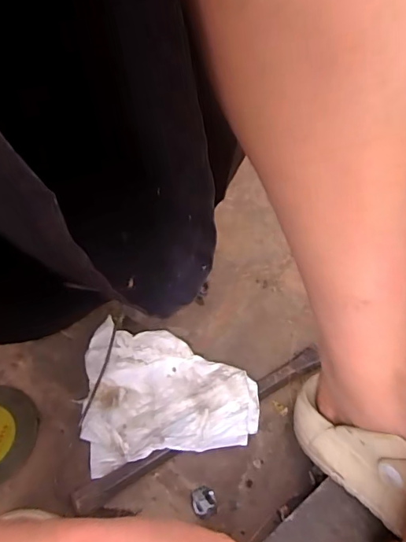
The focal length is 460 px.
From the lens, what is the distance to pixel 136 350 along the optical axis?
0.463 meters

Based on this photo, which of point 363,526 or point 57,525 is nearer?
point 57,525

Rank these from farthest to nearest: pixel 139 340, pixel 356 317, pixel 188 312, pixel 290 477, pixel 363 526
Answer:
pixel 188 312
pixel 139 340
pixel 290 477
pixel 363 526
pixel 356 317

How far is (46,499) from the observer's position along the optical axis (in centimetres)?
38.7

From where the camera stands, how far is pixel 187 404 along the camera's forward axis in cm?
42.3

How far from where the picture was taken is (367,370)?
0.278m

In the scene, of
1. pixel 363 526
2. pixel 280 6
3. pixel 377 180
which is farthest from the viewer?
pixel 363 526

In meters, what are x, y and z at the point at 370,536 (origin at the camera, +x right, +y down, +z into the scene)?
(0.115, 0.182, 0.315)

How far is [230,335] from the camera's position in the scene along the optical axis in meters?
0.496

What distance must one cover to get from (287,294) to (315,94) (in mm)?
341

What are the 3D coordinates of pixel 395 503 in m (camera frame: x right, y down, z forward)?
(0.121, 0.146, 0.287)

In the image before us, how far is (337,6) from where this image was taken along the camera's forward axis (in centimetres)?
17.9

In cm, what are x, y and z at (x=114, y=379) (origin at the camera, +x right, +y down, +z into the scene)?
(-8.5, 10.5, 44.3)

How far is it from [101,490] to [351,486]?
0.199 metres

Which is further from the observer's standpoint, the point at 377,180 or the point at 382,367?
the point at 382,367

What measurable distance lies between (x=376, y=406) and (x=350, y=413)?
0.099 feet

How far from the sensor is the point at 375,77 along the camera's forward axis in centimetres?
19.4

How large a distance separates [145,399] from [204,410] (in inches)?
2.35

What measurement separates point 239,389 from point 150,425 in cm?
8.7

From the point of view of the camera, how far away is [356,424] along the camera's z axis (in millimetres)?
310

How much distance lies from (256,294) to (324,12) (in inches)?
14.77

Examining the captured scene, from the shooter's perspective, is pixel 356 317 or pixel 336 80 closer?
pixel 336 80

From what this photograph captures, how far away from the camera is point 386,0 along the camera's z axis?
0.179 m
